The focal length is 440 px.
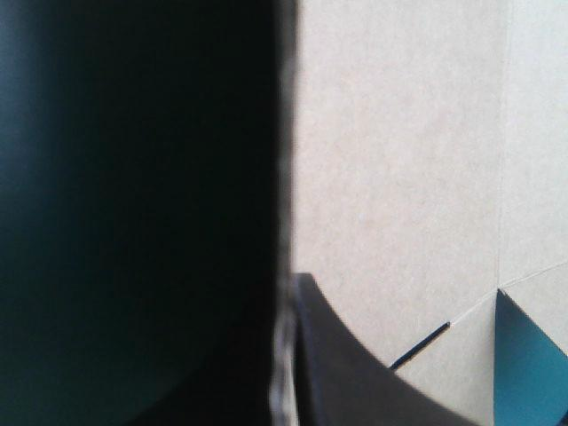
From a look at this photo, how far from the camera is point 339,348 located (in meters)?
0.080

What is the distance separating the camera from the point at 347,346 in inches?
3.17

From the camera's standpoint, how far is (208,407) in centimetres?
6.2

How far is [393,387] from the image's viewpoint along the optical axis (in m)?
0.067

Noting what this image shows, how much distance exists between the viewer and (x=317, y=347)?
0.080 m

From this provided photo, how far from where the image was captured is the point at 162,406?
0.063 m

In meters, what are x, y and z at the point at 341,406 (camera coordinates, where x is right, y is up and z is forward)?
(0.008, -0.030, 0.062)

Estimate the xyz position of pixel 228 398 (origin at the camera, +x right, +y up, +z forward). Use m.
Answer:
(-0.008, -0.030, 0.065)

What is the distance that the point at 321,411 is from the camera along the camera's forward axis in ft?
0.198

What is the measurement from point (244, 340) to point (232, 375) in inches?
0.48

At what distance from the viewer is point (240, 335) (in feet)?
0.280

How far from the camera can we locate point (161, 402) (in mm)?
65

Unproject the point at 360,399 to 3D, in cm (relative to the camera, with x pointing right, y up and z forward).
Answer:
(1.1, -3.0, 6.3)

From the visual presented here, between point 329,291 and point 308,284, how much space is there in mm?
91

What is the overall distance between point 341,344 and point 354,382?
1.2cm
